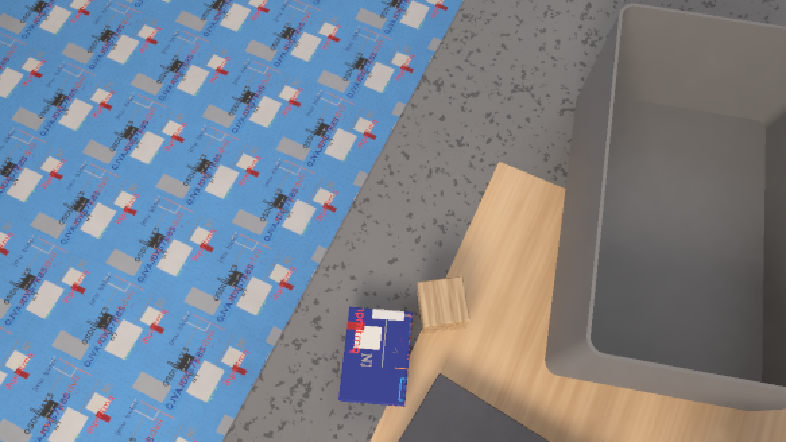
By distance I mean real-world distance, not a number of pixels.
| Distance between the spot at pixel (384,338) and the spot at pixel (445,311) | 3.9cm |
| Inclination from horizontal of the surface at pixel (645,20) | 90 deg |
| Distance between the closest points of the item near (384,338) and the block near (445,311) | 0.5cm |
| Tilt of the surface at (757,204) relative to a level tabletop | 1 deg |
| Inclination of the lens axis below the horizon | 69 deg |
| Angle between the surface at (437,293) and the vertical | 90 deg |
